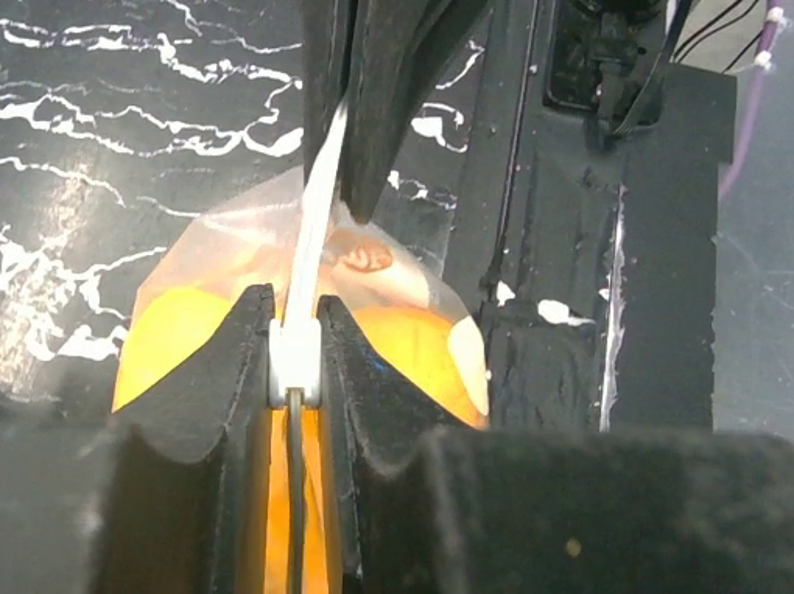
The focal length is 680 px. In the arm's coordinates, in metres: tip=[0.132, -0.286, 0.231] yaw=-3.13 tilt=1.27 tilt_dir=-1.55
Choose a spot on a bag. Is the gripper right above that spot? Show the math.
Bag: pixel (421, 333)
Where the gripper would land: (294, 307)
Gap right in the image ≈ 0.032 m
Gap up in the image ≈ 0.001 m
Image right, in the arm's axes = (cos(yaw), sin(yaw)) = (cos(-3.13), sin(-3.13)) = (-1.000, -0.012)
Image up, in the arm's axes = (-sin(yaw), cos(yaw)) = (0.012, -1.000)
Move = gap right · image right + gap up · image up = 0.032 · (-1.000, -0.012) + 0.001 · (0.012, -1.000) = (-0.032, -0.001) m
Target = tip + move = (0.132, -0.286) + (-0.032, -0.001) = (0.100, -0.287) m
Distance to move = √((-0.032)² + (-0.001)²) = 0.032 m
Lined up (within 0.02 m)? 0.032 ≥ 0.02, so no
